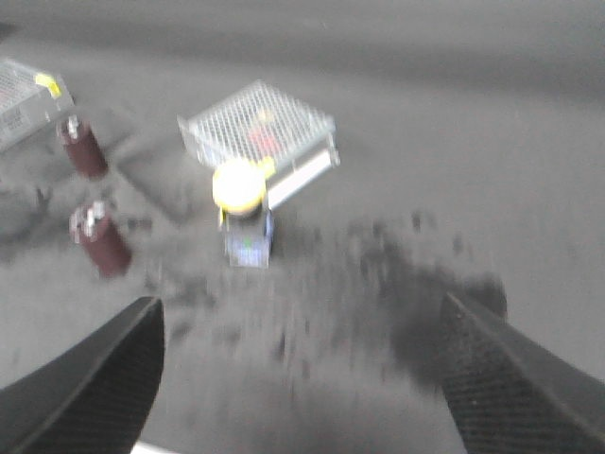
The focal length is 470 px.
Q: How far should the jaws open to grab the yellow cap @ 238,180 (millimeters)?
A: Close to 38 millimeters.
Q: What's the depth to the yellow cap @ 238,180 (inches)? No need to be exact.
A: 14 inches from the camera.
